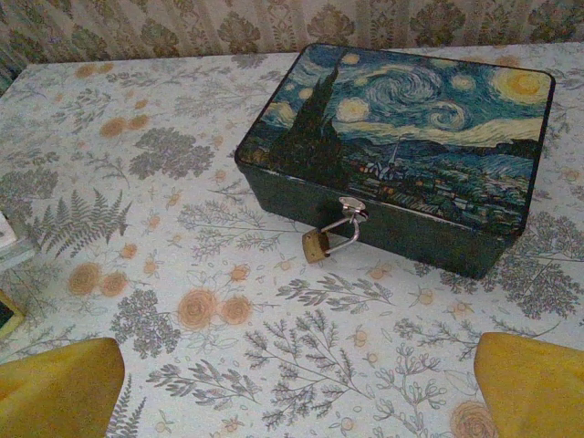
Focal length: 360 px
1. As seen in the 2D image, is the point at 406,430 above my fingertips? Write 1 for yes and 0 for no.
0
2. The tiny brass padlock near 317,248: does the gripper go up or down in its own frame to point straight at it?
Down
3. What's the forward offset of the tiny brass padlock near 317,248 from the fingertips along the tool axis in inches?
Approximately 8.8 inches
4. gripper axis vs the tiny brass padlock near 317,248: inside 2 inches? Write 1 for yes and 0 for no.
0
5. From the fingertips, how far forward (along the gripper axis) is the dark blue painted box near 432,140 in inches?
Approximately 8.9 inches
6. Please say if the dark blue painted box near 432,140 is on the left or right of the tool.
Right
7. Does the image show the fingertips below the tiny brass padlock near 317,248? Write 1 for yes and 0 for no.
1
